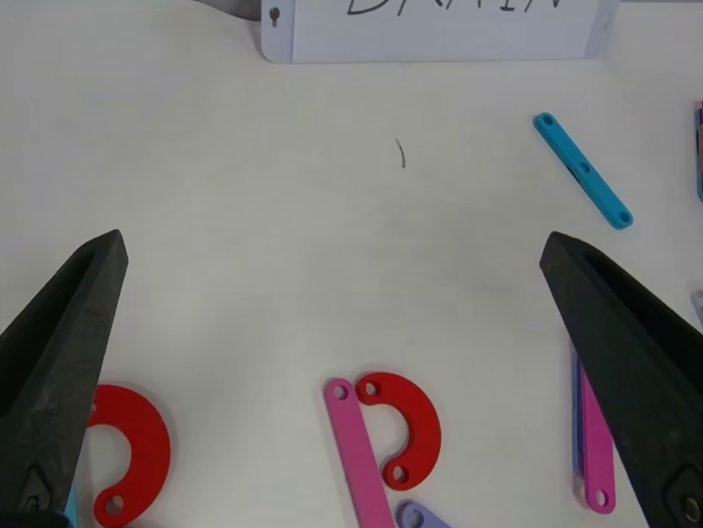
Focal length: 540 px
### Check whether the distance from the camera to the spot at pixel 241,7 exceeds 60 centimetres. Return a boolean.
false

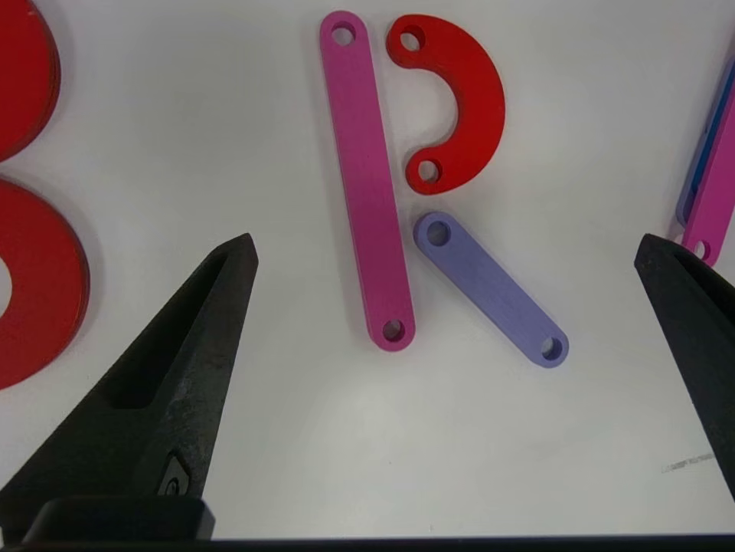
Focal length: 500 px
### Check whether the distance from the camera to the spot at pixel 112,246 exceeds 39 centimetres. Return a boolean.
false

